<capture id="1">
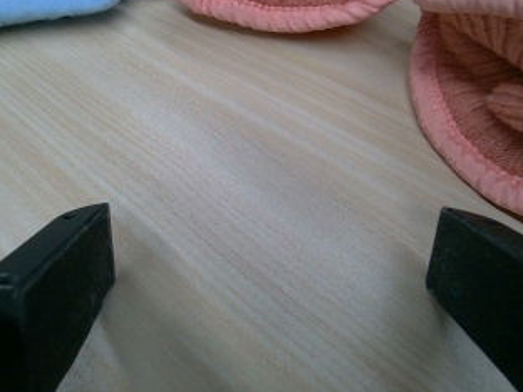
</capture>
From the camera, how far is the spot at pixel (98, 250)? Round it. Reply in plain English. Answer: The spot at pixel (98, 250) sits about 8 cm away.
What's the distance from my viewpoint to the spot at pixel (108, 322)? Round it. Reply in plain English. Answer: 9 cm from the camera.
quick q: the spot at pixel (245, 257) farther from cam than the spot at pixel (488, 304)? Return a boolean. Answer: true
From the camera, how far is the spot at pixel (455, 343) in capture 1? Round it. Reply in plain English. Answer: It's 10 cm away.
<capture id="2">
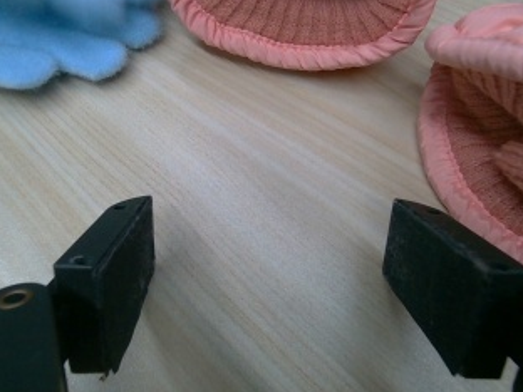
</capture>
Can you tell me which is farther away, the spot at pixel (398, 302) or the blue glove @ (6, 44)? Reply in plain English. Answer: The blue glove @ (6, 44) lies farther out.
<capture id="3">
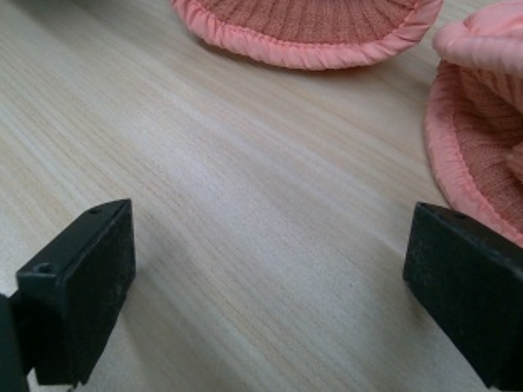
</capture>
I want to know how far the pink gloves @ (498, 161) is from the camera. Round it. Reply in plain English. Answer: Maybe 11 cm.
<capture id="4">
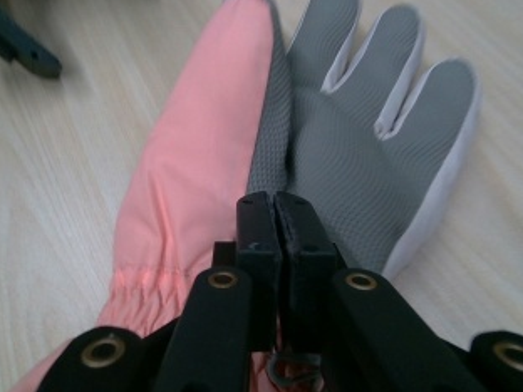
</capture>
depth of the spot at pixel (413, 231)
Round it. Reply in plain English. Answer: The depth is 12 cm.
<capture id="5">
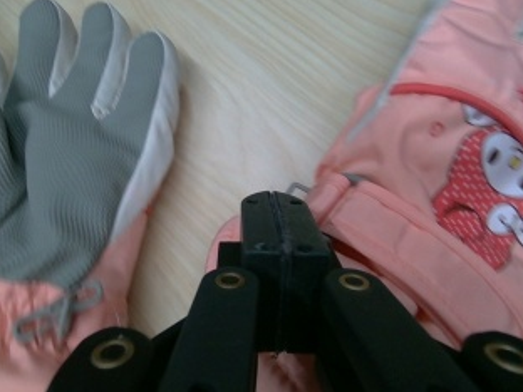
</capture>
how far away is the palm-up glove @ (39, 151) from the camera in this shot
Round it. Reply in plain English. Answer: It's about 13 cm away.
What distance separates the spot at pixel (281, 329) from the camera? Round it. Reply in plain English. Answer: It's about 8 cm away.
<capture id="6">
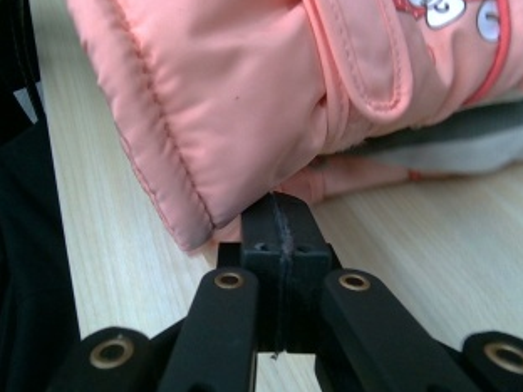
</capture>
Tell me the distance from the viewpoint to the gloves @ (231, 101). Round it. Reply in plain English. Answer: 9 cm, roughly.
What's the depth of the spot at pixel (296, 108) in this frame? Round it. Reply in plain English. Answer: The camera is 11 cm from the spot at pixel (296, 108).
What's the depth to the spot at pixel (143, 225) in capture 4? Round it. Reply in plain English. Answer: Around 13 cm.
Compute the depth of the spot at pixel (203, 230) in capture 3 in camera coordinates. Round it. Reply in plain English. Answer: Estimated at 11 cm.
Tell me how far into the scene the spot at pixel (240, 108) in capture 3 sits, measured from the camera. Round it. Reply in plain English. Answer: Roughly 13 cm.
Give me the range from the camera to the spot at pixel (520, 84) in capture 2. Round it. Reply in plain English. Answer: Estimated at 9 cm.
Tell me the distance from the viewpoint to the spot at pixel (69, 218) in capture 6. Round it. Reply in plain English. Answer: The camera is 20 cm from the spot at pixel (69, 218) in capture 6.
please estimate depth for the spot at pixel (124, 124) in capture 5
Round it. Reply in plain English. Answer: Maybe 15 cm.
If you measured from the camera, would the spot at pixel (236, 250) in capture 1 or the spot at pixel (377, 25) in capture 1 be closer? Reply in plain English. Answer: The spot at pixel (236, 250) in capture 1 is closest.
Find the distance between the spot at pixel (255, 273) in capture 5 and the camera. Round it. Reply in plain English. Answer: The depth is 8 cm.
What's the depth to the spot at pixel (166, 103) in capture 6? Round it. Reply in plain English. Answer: Roughly 9 cm.
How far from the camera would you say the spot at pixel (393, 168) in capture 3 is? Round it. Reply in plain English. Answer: It's roughly 12 cm from the lens.
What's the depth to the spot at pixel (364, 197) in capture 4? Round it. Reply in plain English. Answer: The depth is 12 cm.
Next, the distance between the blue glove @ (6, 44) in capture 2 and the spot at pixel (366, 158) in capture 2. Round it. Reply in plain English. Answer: Roughly 14 cm in a straight line.
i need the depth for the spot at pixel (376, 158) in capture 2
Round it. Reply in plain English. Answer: It's roughly 13 cm from the lens.
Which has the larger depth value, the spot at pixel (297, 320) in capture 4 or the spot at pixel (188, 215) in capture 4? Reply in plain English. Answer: That would be the spot at pixel (188, 215) in capture 4.
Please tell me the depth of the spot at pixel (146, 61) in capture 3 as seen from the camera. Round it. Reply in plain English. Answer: I'd say 14 cm.
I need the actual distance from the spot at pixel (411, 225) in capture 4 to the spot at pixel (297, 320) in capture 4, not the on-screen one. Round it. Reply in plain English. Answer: Around 6 cm, point to point.
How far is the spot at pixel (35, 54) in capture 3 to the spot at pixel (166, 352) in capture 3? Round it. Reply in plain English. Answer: They're about 13 cm apart.
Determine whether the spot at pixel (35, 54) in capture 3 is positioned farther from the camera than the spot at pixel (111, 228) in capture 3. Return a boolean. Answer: true
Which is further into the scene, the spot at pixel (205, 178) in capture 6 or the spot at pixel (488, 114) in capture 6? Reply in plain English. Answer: The farther one is the spot at pixel (488, 114) in capture 6.
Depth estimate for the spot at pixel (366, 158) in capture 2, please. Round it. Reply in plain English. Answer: Roughly 13 cm.
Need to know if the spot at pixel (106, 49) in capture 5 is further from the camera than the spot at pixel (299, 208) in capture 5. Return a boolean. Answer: true
